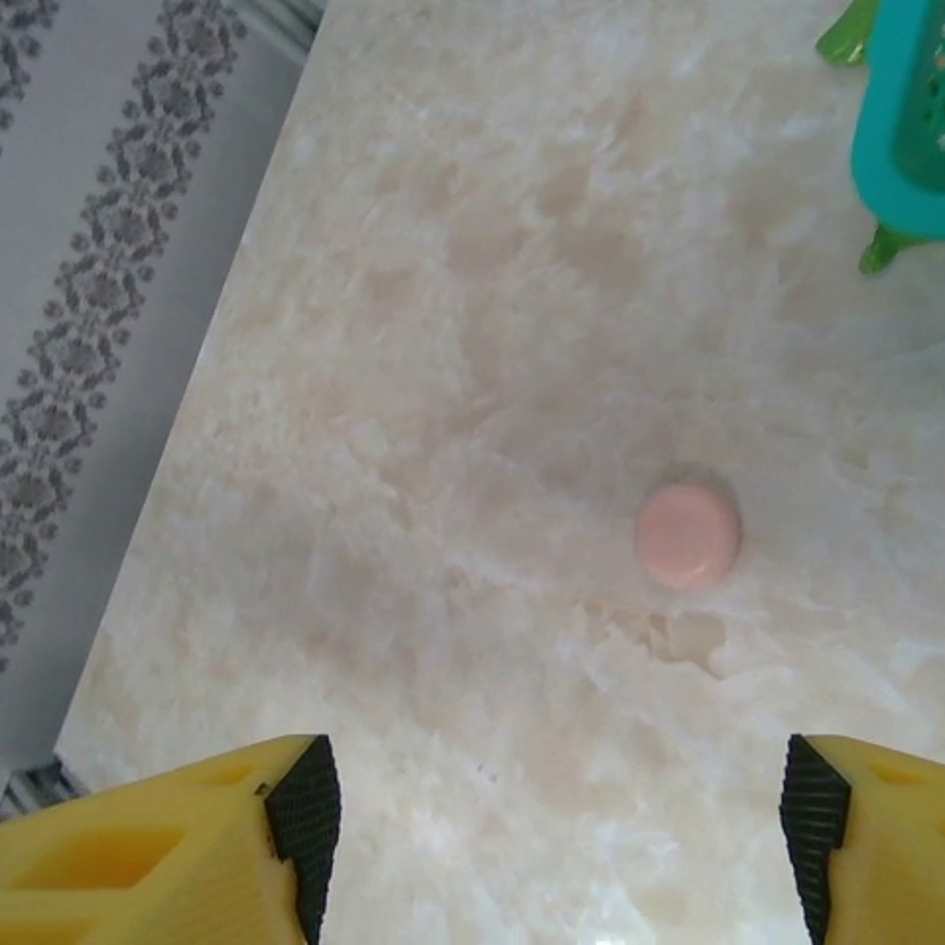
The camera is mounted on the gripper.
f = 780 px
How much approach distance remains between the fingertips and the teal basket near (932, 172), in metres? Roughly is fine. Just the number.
0.21

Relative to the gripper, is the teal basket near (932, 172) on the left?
Nope.

